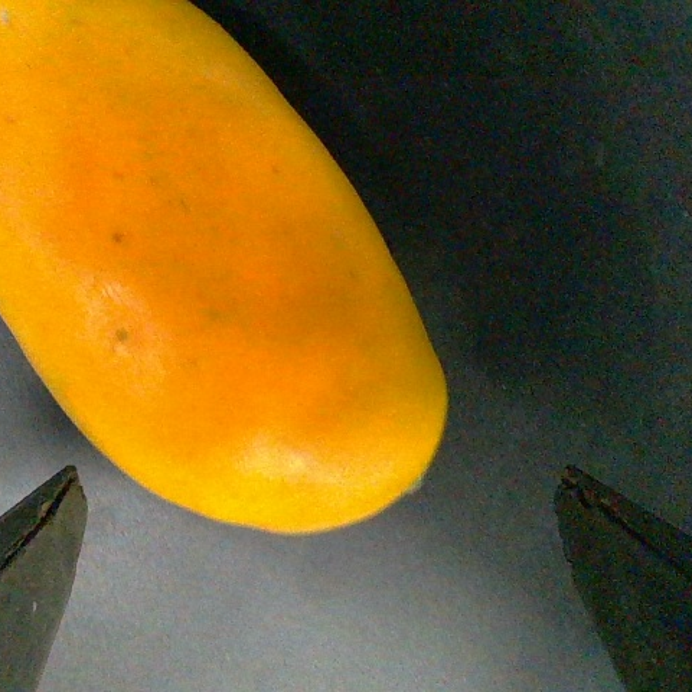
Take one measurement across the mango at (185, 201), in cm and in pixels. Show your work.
True size ≈ 5.7 cm
Edge pixels: (14, 336), (296, 114)
Size in pixels = √((296 - 14)² + (336 - 114)²) = 359 px
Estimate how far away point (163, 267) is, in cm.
7.9
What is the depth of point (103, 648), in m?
0.14
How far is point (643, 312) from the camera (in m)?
0.15
